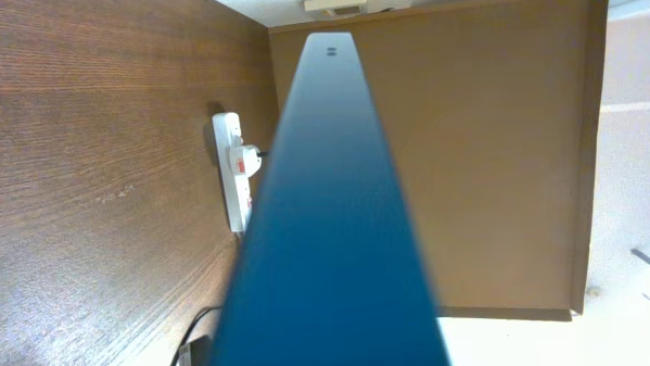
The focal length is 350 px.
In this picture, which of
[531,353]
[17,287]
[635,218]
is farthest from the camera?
[531,353]

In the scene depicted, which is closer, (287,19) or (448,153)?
(287,19)

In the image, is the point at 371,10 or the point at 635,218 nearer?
the point at 371,10

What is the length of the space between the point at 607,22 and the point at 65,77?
3.282 feet

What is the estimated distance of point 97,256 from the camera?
13.16 inches

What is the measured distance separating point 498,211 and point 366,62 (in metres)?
0.52

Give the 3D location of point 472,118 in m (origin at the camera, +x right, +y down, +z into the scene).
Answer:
(0.371, -0.161, 0.877)

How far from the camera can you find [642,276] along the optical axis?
2.54 meters

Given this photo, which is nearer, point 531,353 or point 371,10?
point 371,10

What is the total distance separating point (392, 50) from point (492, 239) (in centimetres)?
56.6

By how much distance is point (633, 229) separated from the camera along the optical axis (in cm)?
246.5

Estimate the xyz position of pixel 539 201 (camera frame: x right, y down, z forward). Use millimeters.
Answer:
(557, 48, 894)

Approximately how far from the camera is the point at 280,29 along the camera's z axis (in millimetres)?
921

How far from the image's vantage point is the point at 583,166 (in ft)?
2.79

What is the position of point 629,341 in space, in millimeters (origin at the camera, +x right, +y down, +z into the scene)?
(2413, 1254, 2685)

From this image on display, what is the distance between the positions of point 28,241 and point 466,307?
1020 mm

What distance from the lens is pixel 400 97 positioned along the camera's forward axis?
89.7 cm

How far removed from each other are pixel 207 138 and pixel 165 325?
0.909 ft

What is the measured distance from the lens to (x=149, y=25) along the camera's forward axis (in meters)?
0.43

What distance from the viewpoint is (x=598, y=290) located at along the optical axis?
2.64m

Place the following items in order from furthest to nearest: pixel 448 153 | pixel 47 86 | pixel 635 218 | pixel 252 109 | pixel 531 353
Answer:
pixel 531 353 → pixel 635 218 → pixel 448 153 → pixel 252 109 → pixel 47 86

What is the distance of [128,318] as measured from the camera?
367 mm

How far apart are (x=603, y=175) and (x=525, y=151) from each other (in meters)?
2.12
